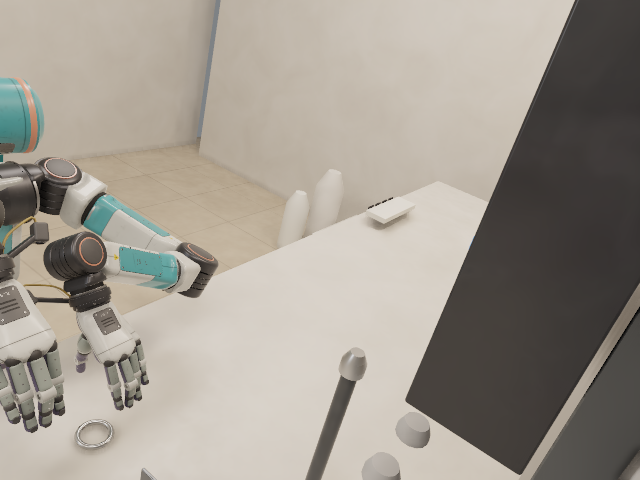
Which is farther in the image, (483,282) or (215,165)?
(215,165)

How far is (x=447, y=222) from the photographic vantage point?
7.527 ft

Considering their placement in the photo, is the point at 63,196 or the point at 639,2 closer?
the point at 639,2

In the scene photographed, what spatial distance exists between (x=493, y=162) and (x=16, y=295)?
312.1cm

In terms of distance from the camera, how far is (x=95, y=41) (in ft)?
12.154

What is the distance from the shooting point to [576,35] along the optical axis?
202 millimetres

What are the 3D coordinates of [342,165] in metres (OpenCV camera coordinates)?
(0.173, -0.572, 3.907)

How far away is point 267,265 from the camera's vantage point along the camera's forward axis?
1574mm

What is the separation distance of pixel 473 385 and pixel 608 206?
0.112 m

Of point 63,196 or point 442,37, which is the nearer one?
point 63,196

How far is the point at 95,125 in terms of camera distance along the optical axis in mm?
4008

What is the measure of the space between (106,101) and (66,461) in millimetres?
3684

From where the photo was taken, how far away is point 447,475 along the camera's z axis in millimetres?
1020

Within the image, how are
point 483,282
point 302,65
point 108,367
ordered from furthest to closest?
1. point 302,65
2. point 108,367
3. point 483,282

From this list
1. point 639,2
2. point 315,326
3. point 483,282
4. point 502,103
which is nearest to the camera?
point 639,2

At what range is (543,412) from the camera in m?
0.248

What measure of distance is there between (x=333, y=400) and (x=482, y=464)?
0.540 metres

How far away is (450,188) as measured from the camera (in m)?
2.771

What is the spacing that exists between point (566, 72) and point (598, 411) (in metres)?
0.219

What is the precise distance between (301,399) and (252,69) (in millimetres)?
3544

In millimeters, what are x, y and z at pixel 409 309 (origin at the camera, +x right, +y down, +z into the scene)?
(272, 211, 1549)

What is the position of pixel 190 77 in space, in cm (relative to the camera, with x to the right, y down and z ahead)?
(-116.6, -146.3, 458.1)

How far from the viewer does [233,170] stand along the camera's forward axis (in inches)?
178.94
